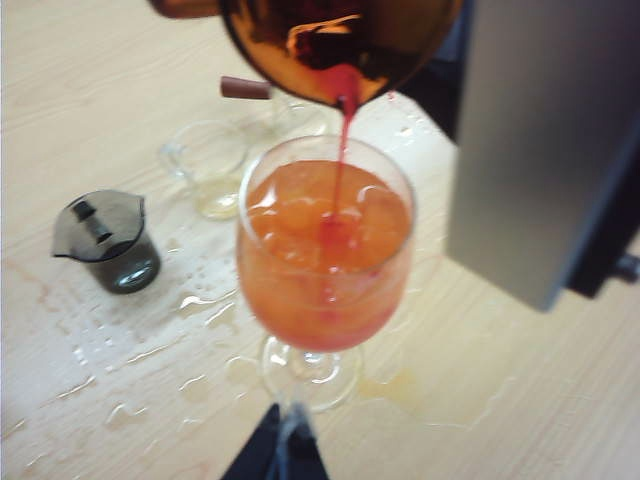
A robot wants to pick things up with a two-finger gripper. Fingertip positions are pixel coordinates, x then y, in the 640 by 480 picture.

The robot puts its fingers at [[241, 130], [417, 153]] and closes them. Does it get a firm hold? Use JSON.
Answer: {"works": false, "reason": "misses"}

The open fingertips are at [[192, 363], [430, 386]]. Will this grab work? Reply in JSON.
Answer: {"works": false, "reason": "misses"}

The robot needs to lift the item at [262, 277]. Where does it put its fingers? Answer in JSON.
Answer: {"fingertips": [[223, 249], [422, 273]]}

